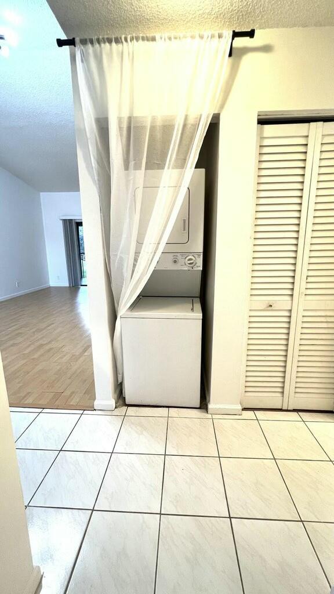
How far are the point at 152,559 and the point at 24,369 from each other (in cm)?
215

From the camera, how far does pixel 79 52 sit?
135 centimetres

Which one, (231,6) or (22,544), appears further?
(231,6)

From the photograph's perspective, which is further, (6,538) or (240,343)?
(240,343)

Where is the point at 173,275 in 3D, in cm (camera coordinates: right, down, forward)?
(5, -18, 203)

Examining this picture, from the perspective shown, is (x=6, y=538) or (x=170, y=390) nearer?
(x=6, y=538)

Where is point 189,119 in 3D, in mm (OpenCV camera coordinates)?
(126, -1005, 1374)

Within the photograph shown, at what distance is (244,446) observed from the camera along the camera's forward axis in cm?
150

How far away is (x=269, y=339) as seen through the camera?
5.74 ft

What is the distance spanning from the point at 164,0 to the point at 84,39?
0.46m

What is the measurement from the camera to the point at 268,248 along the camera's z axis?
1635 mm

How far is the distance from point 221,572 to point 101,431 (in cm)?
98

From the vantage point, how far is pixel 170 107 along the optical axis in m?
1.37

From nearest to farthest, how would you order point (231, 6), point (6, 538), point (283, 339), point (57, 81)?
point (6, 538) → point (231, 6) → point (283, 339) → point (57, 81)

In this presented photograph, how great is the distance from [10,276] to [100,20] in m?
5.71

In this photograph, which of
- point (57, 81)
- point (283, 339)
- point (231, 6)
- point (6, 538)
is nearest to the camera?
point (6, 538)

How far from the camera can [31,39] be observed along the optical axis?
2.36 meters

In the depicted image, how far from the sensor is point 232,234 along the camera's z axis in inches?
61.8

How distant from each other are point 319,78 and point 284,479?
2226 mm

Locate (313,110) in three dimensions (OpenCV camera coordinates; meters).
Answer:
(0.86, -1.09, 1.42)

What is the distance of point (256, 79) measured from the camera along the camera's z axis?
4.61 ft

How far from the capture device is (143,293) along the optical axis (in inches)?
87.0

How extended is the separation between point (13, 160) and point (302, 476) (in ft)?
22.4
